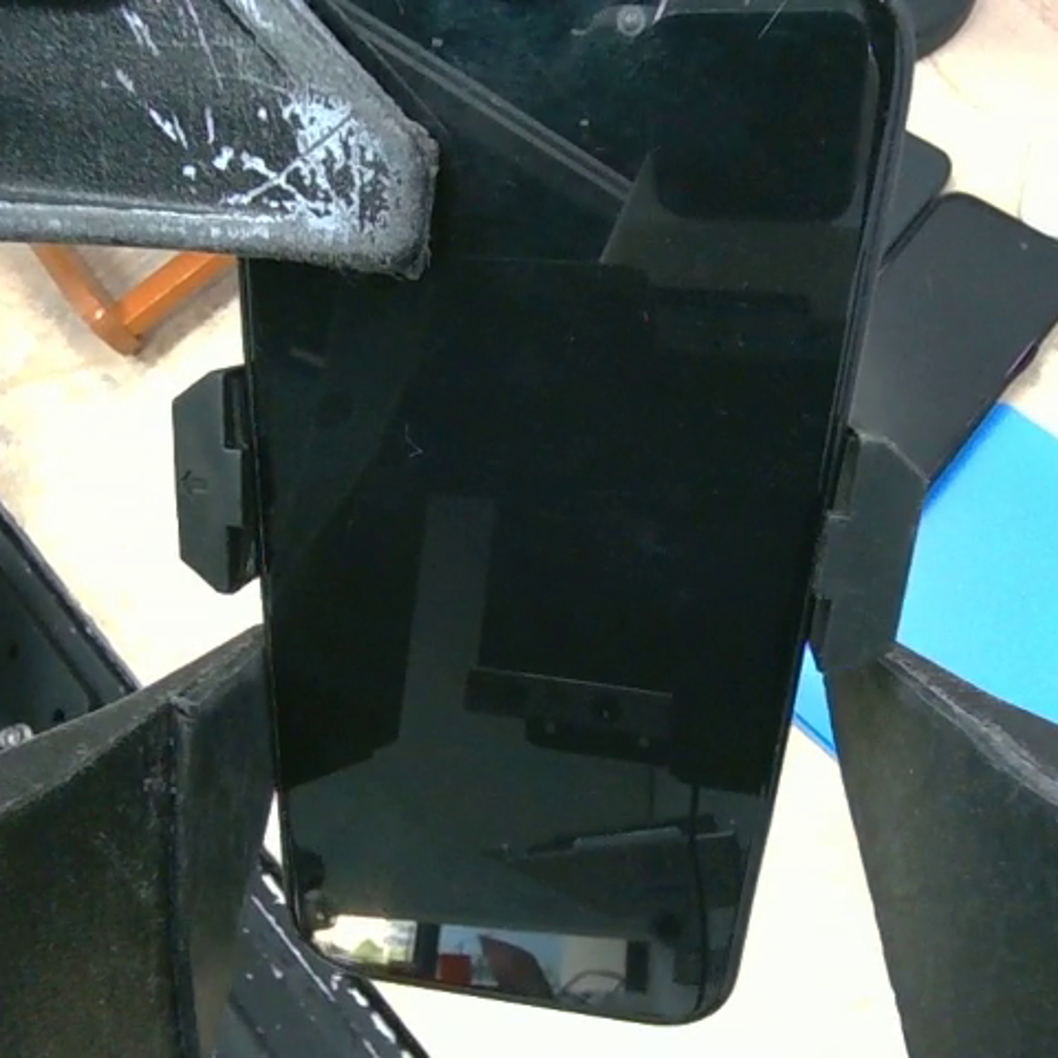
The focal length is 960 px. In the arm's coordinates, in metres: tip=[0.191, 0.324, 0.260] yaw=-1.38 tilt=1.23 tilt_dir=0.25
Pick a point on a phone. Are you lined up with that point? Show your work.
Phone: pixel (547, 417)
Where the gripper would land if lowered vertically: (558, 642)
Error right in the picture ≈ 0.007 m
Error up in the picture ≈ 0.015 m
Picture right, in the arm's axes = (cos(yaw), sin(yaw)) = (cos(-1.38), sin(-1.38)) = (0.190, -0.982)
Picture up, in the arm's axes = (-sin(yaw), cos(yaw)) = (0.982, 0.190)
Move = error right × picture right + error up × picture up = 0.007 × (0.190, -0.982) + 0.015 × (0.982, 0.190) = (0.016, -0.004) m
Target = tip + move = (0.191, 0.324) + (0.016, -0.004) = (0.207, 0.320) m
Length of the move = √(0.016² + (-0.004)²) = 0.016 m
Lined up (within 0.02 m)? 0.016 < 0.02, so yes
